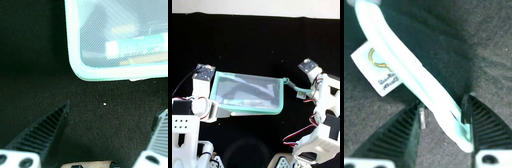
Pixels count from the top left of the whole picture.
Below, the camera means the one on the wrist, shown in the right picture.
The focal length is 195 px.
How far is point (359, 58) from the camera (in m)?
0.116
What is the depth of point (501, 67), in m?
0.143
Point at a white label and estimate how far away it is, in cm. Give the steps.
Position in the image: (380, 70)
Endpoints: (358, 48), (391, 90)
Span in pixels = √((391 - 358)² + (90 - 48)²) = 53 px
Real span ≈ 3.2 cm
Depth = focal length · real span / span in pixels = 195 · 3.2 / 53 = 11.8 cm
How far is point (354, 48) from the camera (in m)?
0.119
